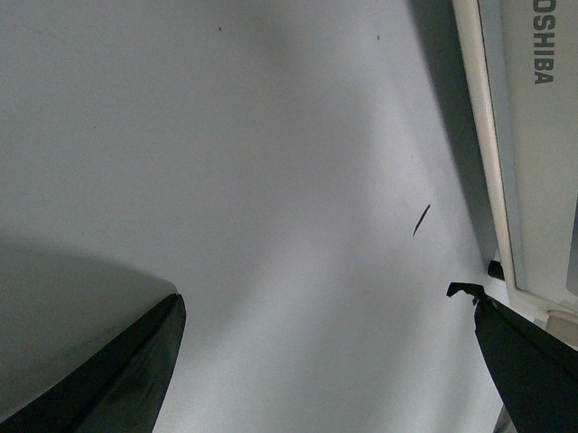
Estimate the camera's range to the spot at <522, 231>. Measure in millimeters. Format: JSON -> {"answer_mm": 217}
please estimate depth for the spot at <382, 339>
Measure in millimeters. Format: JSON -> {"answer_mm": 203}
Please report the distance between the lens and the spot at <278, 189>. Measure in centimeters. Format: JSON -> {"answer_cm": 11.8}
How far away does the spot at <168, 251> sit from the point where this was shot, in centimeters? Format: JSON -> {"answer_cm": 9.6}
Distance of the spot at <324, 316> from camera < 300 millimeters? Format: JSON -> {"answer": true}
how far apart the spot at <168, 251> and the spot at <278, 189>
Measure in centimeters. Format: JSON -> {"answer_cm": 4.1}
